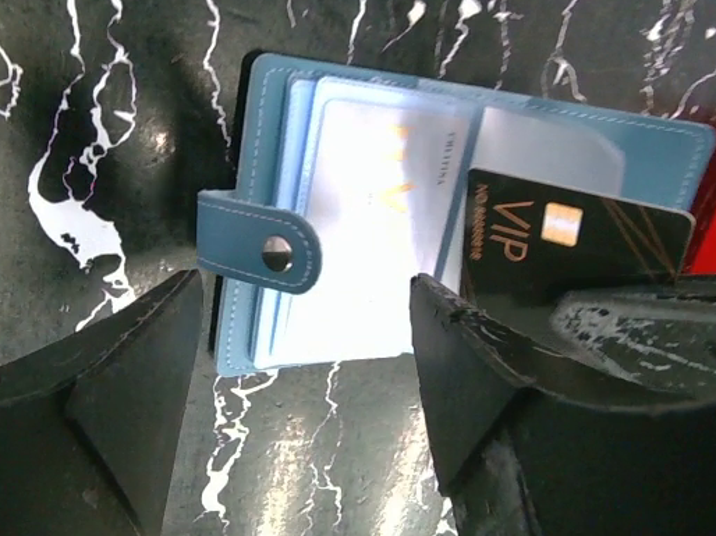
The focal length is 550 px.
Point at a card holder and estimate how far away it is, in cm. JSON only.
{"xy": [362, 223], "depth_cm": 17.7}
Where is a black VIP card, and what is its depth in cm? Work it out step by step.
Location: (571, 241)
Edge pixels: (465, 245), (645, 283)
Size in pixels = sqrt((645 - 465)^2 + (283 - 245)^2) = 184 px
Actual size: about 4.6 cm
Distance = focal length * actual size / size in pixels = 550 * 4.6 / 184 = 13.8 cm
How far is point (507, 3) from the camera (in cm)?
18.6
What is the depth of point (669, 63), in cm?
23.0
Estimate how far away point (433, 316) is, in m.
0.119
